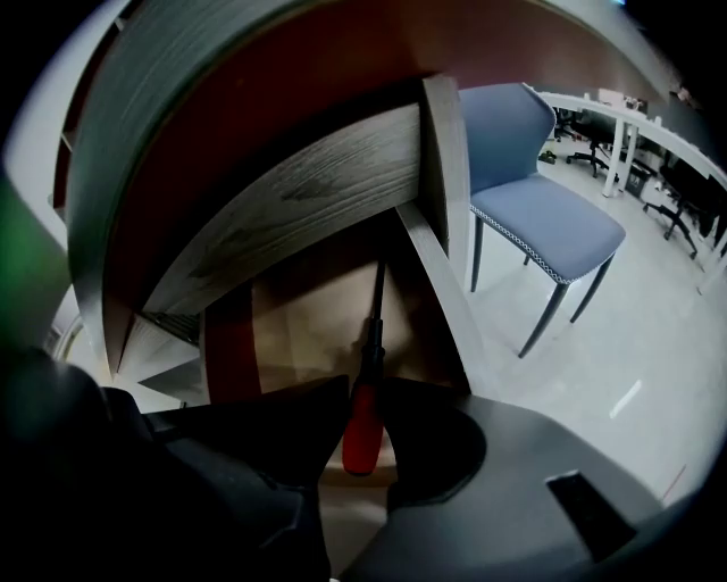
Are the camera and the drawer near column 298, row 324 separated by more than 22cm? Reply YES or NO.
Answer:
NO
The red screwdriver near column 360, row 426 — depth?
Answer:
approx. 9.5cm
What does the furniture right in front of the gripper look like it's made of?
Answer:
It looks like wood or a wood-effect board with a greyish grain.
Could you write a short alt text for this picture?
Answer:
A gripper's view of a red-handled screwdriver at an open drawer, with a blue-grey chair standing nearby.
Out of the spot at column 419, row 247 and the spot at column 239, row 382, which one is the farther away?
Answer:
the spot at column 239, row 382
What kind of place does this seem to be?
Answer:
It seems to be an office or lab-like room with white tables, wheeled chairs and a pale, shiny floor.
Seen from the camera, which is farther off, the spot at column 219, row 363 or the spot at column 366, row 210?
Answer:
the spot at column 219, row 363
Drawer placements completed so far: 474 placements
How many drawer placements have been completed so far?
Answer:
So far, 474 placements have been completed.
